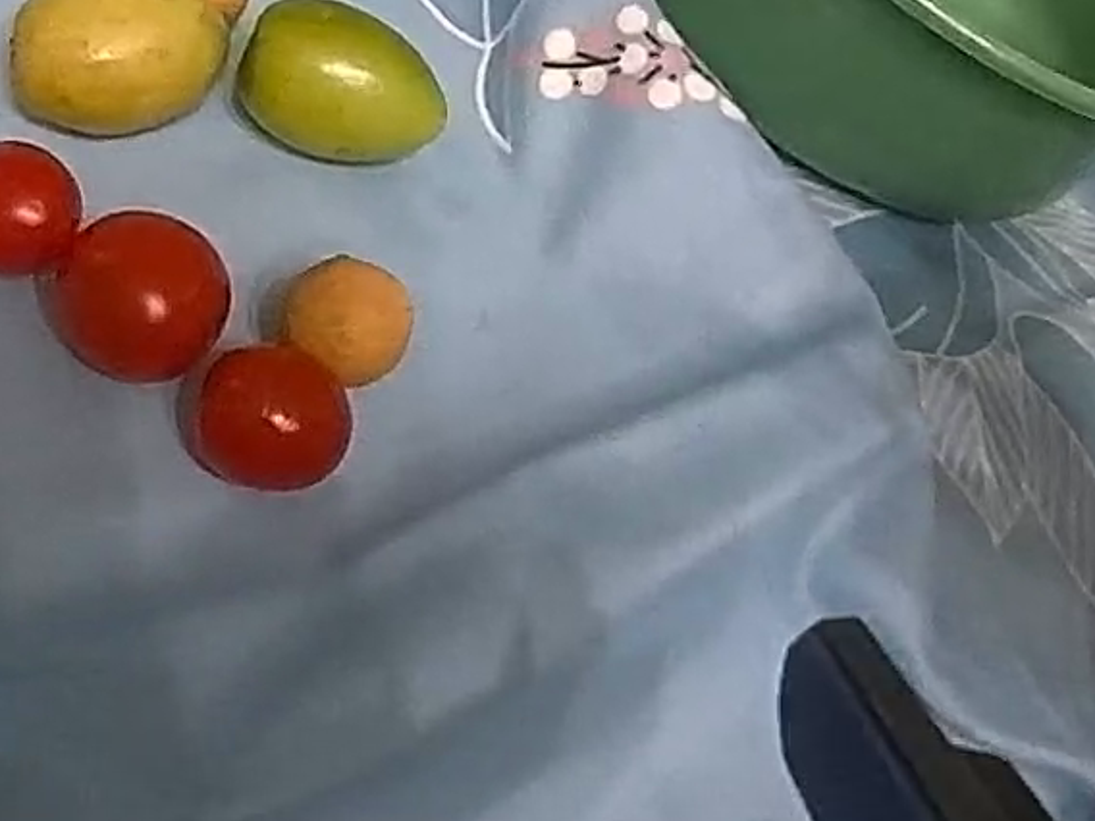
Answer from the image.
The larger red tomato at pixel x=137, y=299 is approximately 3 cm in width.
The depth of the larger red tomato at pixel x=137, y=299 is 20 cm.
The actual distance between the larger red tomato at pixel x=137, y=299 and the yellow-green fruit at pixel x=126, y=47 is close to 6 cm.
